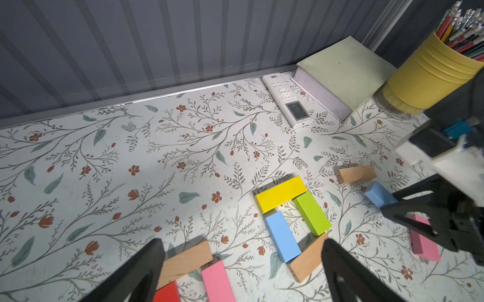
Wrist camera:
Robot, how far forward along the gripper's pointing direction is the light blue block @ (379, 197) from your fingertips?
In the pointing direction, the distance still to close between the jaws and the light blue block @ (379, 197) is 15.1 cm.

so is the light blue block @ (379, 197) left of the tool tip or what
No

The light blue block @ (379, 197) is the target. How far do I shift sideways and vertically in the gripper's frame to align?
In the gripper's frame, pointing the fingers straight at the light blue block @ (379, 197) calls for a shift of 22.4 cm right and 10.0 cm down.

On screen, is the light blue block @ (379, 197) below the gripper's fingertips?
No.

